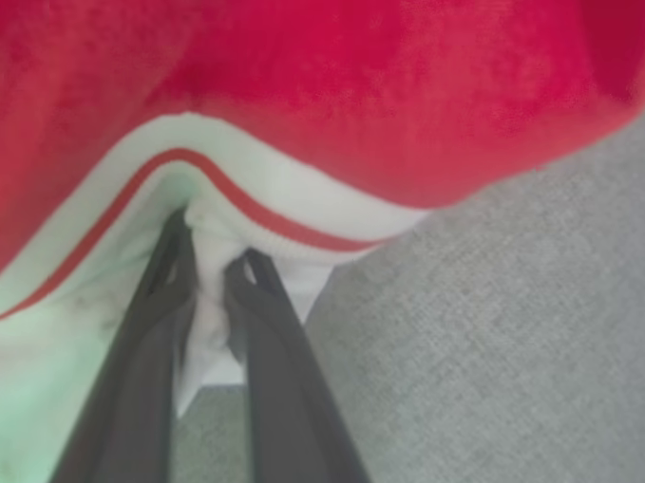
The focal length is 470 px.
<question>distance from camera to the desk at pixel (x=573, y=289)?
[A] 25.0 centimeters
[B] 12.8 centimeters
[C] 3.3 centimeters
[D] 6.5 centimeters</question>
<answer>[B]</answer>
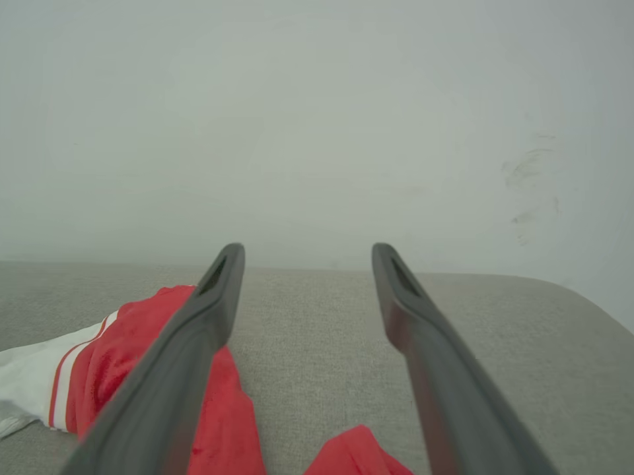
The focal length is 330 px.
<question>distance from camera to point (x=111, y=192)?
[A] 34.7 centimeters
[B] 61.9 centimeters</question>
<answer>[B]</answer>
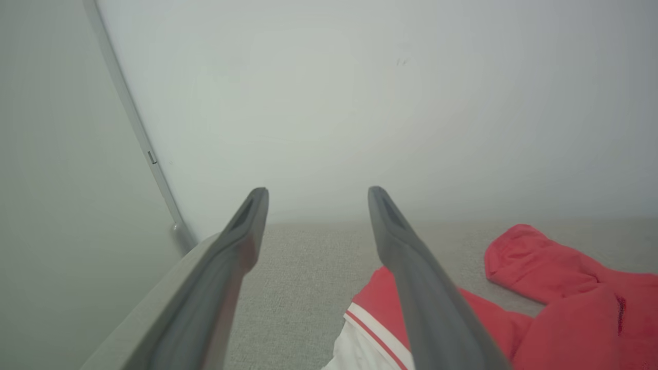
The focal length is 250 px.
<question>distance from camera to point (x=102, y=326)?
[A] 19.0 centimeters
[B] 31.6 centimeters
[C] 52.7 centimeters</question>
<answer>[C]</answer>
